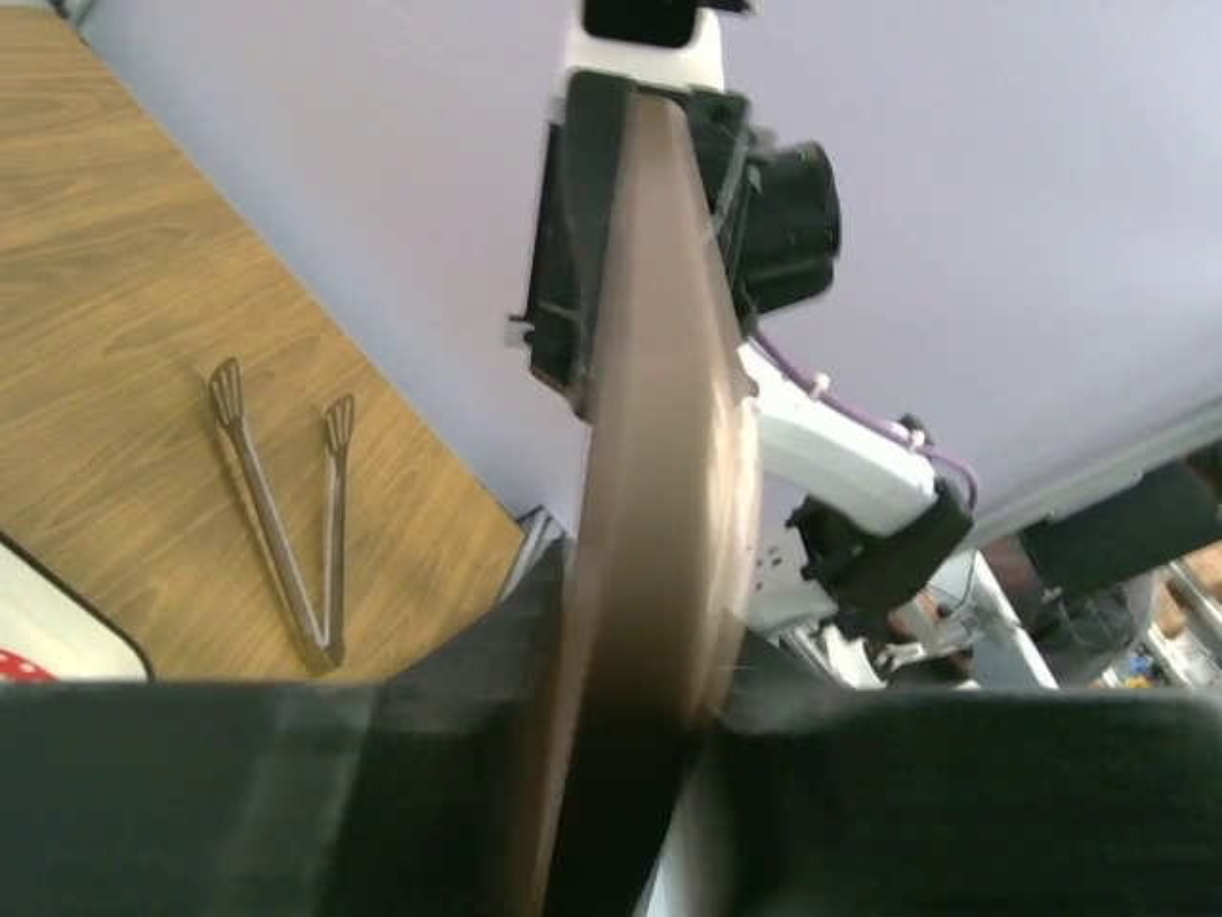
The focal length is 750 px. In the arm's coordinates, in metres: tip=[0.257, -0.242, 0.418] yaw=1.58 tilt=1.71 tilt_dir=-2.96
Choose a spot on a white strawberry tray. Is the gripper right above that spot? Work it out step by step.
White strawberry tray: at (58, 639)
Going straight down, the gripper lands: left of the picture
Gap right in the picture ~ -0.023 m (measured parallel to the ground, though from here the point appears right of the landing spot)
Gap up in the picture ~ 0.172 m
Picture right, in the arm's axes = (cos(yaw), sin(yaw)) = (cos(1.58), sin(1.58)) = (-0.009, 1.000)
Picture up, in the arm's axes = (-sin(yaw), cos(yaw)) = (-1.000, -0.009)
Move = gap right * picture right + gap up * picture up = -0.023 * (-0.009, 1.000) + 0.172 * (-1.000, -0.009) = (-0.172, -0.025) m
New position = tip + move = (0.257, -0.242) + (-0.172, -0.025) = (0.085, -0.267) m
Length of the move = sqrt((-0.172)**2 + (-0.025)**2) = 0.174 m
Lined up (within 0.02 m)? 0.174 >= 0.02, so no
